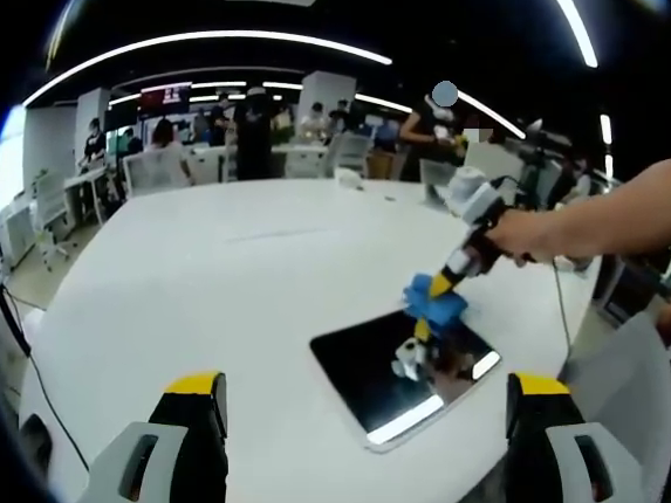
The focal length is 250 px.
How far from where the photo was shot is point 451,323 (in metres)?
0.33

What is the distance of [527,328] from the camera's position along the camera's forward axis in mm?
334

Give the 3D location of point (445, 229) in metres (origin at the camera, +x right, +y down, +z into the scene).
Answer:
(0.353, -0.073, 0.744)

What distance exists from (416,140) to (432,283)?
1536 mm

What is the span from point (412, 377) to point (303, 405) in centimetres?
12.7

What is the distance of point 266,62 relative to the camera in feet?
12.29

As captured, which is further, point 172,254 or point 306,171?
point 306,171

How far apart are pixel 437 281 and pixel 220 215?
600 mm

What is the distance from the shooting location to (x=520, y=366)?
25.7 cm

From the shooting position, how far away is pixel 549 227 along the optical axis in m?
0.21

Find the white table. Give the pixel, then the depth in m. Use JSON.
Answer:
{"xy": [206, 273], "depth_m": 0.406}

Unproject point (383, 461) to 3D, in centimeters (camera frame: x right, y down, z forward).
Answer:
(3.8, 19.0, 16.2)

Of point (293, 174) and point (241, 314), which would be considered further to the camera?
point (293, 174)

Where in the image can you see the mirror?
[375,372]

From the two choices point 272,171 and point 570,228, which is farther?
point 272,171

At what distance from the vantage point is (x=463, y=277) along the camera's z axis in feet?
1.06

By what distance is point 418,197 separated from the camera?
114.1 cm

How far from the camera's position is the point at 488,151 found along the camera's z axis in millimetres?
1149

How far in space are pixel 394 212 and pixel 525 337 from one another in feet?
1.99
